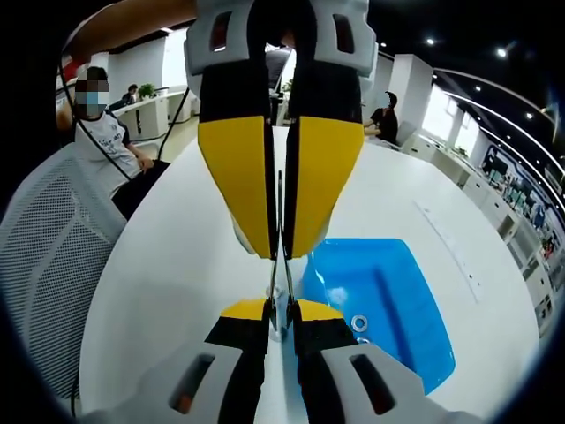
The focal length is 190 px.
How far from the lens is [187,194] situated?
0.905 feet

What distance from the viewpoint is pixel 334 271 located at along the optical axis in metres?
0.20

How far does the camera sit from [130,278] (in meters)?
0.15

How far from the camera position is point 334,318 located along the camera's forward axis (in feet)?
0.26

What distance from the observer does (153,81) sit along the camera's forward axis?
8.848 ft

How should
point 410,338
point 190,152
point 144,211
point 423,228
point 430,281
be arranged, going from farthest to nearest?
point 190,152, point 423,228, point 144,211, point 430,281, point 410,338

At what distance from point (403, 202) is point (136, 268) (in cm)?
49.4

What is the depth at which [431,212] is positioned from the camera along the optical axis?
1.171 ft

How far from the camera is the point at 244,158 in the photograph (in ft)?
0.17

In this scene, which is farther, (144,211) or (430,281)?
(144,211)

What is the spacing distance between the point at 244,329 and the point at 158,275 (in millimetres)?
152

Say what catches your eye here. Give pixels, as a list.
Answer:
- tweezers [280,266]

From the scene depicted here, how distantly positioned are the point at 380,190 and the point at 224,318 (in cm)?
40.9

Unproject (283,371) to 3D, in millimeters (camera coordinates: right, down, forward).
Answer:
(0, 130, 116)

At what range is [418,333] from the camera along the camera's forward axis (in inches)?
4.90

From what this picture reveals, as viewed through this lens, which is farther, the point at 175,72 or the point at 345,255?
the point at 175,72

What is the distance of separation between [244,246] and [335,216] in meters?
0.24

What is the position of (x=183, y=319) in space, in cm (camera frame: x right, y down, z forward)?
(-9.4, 9.6, 13.6)
